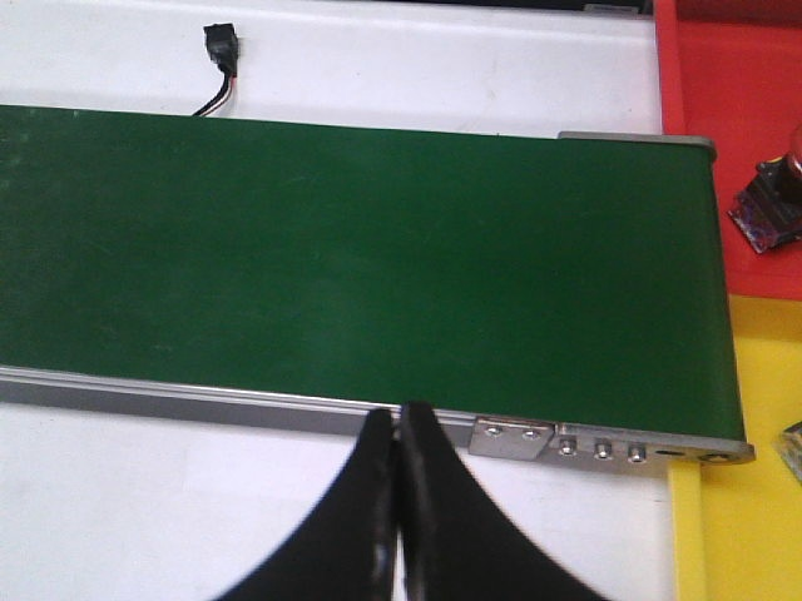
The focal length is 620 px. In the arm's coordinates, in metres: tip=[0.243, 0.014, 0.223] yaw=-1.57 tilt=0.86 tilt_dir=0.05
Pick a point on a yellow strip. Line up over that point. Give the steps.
Yellow strip: at (683, 472)
Spot straight below the gripper: (434, 542)
Error right in the image ~ 0.114 m
Error up in the image ~ 0.032 m
Image right, in the arm's axes = (cos(yaw), sin(yaw)) = (cos(-1.57), sin(-1.57)) = (0.001, -1.000)
Image up, in the arm's axes = (-sin(yaw), cos(yaw)) = (1.000, 0.001)
Move = error right * image right + error up * image up = 0.114 * (0.001, -1.000) + 0.032 * (1.000, 0.001) = (0.032, -0.114) m
New position = tip + move = (0.243, 0.014) + (0.032, -0.114) = (0.275, -0.100) m
Length of the move = sqrt(0.032**2 + (-0.114)**2) = 0.118 m
Lined up before the move (within 0.02 m)? 0.118 >= 0.02, so no
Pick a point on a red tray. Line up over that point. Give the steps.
Red tray: at (731, 53)
Spot straight below the gripper: (434, 542)
Error right in the image ~ 0.215 m
Error up in the image ~ 0.316 m
Image right, in the arm's axes = (cos(yaw), sin(yaw)) = (cos(-1.57), sin(-1.57)) = (0.001, -1.000)
Image up, in the arm's axes = (-sin(yaw), cos(yaw)) = (1.000, 0.001)
Move = error right * image right + error up * image up = 0.215 * (0.001, -1.000) + 0.316 * (1.000, 0.001) = (0.316, -0.215) m
New position = tip + move = (0.243, 0.014) + (0.316, -0.215) = (0.559, -0.201) m
Length of the move = sqrt(0.316**2 + (-0.215)**2) = 0.382 m
Lined up before the move (within 0.02 m)? 0.382 >= 0.02, so no
